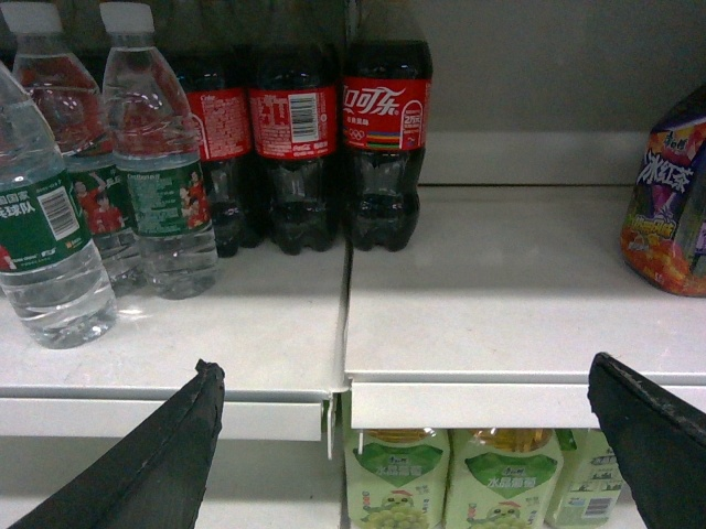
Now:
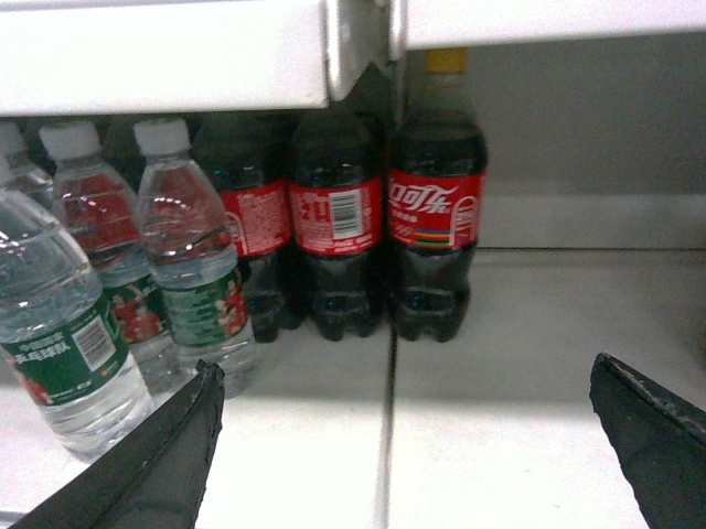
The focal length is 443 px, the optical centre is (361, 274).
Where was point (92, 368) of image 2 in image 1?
[56, 237]
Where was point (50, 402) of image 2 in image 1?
[13, 268]
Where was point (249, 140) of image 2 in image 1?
[210, 47]
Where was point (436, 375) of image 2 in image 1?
[388, 273]
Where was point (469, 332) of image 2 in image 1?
[417, 244]
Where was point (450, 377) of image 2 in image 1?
[402, 274]
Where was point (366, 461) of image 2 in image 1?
[327, 335]
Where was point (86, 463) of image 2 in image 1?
[48, 346]
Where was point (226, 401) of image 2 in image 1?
[190, 300]
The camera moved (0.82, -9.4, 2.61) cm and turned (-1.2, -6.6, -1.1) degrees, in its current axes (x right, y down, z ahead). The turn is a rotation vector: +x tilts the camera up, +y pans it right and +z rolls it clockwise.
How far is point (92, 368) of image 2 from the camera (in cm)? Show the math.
Match in image 1: (56, 237)
Lens distortion: small
Corrected for the turn = (56, 237) rotated by (1.2, 6.6, 1.1) degrees = (126, 225)
Shift in y = 225 − 368 = -143 px
Pixels from centre = 225 − 274 = -49 px
Depth = (focal length × move down − pixels from centre × move ahead) ÷ shift = (443 × (-9.4) − (-49) × 2.61) ÷ (-143) = (-4164.2 − (-127.89)) ÷ (-143) = -4036.31 ÷ (-143) = 28.2 cm
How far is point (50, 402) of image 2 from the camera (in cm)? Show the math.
Match in image 1: (13, 268)
Lens distortion: small
Corrected for the turn = (13, 268) rotated by (1.2, 6.6, 1.1) degrees = (89, 254)
Shift in y = 254 − 402 = -148 px
Pixels from centre = 254 − 274 = -20 px
Depth = (focal length × move down − pixels from centre × move ahead) ÷ shift = (443 × (-9.4) − (-20) × 2.61) ÷ (-148) = (-4164.2 − (-52.2)) ÷ (-148) = -4112 ÷ (-148) = 27.8 cm
